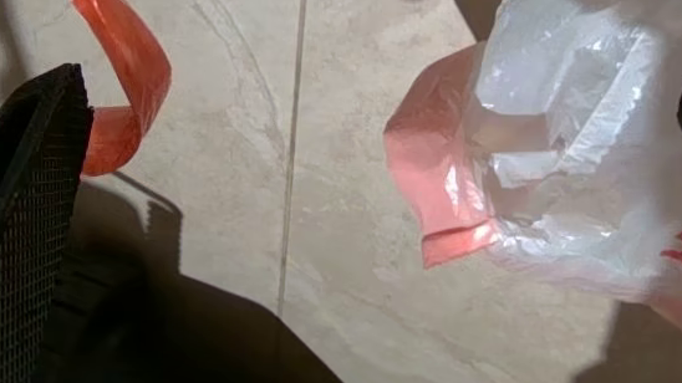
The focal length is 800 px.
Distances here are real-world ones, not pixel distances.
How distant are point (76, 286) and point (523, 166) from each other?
337 millimetres

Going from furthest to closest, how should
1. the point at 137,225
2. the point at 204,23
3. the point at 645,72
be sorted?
1. the point at 137,225
2. the point at 204,23
3. the point at 645,72

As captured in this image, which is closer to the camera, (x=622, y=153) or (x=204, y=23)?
(x=622, y=153)

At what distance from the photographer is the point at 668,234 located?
0.853 ft

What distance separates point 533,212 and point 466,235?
0.071 ft

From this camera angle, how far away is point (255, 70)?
0.39 m

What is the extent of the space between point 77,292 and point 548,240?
0.34 meters

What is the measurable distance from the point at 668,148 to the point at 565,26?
5.2 centimetres

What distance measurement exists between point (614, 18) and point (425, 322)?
27.2 cm

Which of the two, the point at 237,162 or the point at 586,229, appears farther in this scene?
the point at 237,162

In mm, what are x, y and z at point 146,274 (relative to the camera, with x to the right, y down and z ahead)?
(-128, 53, 524)

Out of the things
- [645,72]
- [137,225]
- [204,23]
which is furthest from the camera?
[137,225]

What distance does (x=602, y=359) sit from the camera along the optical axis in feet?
1.46

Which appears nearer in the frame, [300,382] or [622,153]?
[622,153]

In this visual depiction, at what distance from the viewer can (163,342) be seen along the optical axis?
0.54 meters

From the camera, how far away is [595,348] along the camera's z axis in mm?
441

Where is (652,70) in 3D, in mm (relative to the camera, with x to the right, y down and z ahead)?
(95, -37, 242)

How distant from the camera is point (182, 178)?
458 mm

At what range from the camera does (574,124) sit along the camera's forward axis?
24.7cm

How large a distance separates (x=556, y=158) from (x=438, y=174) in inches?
1.55

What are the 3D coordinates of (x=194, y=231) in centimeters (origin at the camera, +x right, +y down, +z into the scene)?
(-9.0, 2.4, 48.7)

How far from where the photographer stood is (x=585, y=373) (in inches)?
17.94

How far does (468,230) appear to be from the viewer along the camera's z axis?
237mm
